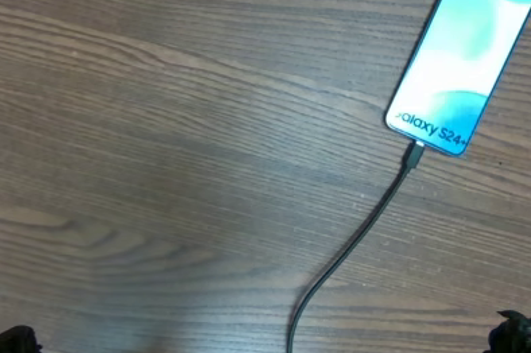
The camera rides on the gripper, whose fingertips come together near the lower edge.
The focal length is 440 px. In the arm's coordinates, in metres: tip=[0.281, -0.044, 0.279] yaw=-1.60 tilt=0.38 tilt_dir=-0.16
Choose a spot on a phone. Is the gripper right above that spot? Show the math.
Phone: at (483, 11)
Where the gripper would land: (232, 207)
Error right in the picture ≈ 0.206 m
Error up in the picture ≈ 0.168 m
Picture right, in the arm's axes = (cos(yaw), sin(yaw)) = (cos(-1.60), sin(-1.60)) = (-0.029, -1.000)
Picture up, in the arm's axes = (-sin(yaw), cos(yaw)) = (1.000, -0.029)
Move = error right * picture right + error up * picture up = 0.206 * (-0.029, -1.000) + 0.168 * (1.000, -0.029) = (0.162, -0.211) m
Goal = tip + move = (0.281, -0.044) + (0.162, -0.211) = (0.443, -0.255) m
Distance to move = sqrt(0.162^2 + (-0.211)^2) = 0.266 m
Lined up (within 0.02 m)? 0.266 >= 0.02, so no
